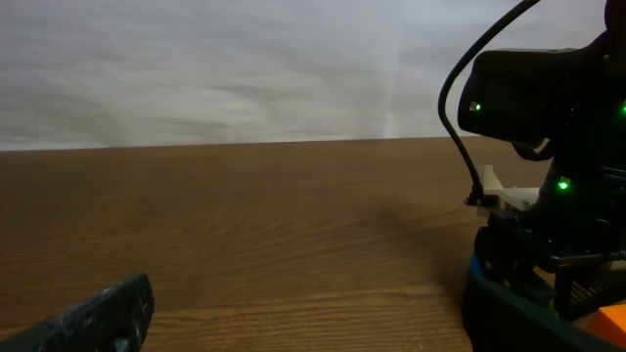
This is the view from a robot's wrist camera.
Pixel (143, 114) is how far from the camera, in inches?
Around 22.7 inches.
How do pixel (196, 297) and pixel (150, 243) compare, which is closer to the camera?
It's pixel (196, 297).
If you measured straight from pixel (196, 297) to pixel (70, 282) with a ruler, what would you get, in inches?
Around 5.3 inches.
